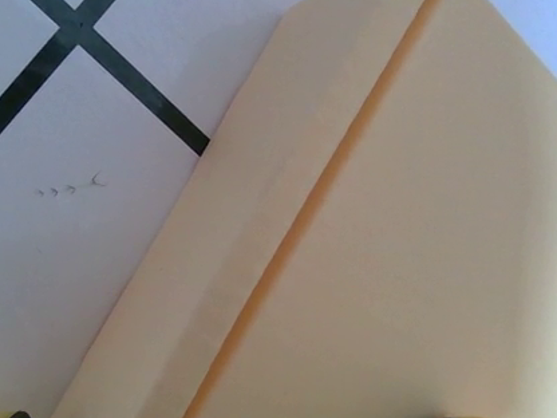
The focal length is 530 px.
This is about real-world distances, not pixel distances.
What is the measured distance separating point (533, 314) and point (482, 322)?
0.045ft

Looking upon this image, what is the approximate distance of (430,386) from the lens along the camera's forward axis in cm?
9.1

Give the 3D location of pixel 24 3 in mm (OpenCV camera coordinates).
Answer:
(-43, -35, 88)

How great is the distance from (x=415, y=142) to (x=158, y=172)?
4.8cm

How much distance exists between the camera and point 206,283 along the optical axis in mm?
72

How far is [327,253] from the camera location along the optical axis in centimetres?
7.8

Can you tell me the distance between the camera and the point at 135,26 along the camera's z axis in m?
0.098

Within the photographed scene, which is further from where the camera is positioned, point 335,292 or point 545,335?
point 545,335

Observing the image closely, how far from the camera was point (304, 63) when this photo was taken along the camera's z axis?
0.288 feet

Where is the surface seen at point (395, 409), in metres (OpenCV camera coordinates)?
(0.019, 0.033, 0.088)

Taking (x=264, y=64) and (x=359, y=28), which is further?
(x=264, y=64)

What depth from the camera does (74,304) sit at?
98 millimetres

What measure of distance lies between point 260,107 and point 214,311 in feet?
0.128

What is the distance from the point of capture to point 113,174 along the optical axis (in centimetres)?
9.9

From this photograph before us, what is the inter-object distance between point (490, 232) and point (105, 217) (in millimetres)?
70

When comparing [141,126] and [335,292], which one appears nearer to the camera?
[335,292]

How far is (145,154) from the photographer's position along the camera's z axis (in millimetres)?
101

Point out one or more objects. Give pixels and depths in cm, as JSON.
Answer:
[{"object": "box panel", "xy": [405, 257], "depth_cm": 8.5}]
